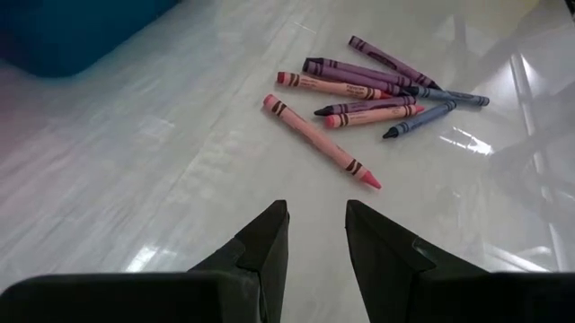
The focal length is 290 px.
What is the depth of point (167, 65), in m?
0.182
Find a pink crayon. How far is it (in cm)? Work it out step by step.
Position in the image: (274, 106)
Endpoints: (265, 98), (380, 187)
Apparent size = √((380 − 265)² + (187 − 98)²) = 145 px
True size ≈ 9.2 cm
Distance = focal length × true size / apparent size = 290 × 9.2 / 145 = 18.4 cm
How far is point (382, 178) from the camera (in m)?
0.188
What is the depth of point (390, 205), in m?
0.178
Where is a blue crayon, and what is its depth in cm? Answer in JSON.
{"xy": [437, 111], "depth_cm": 23.5}
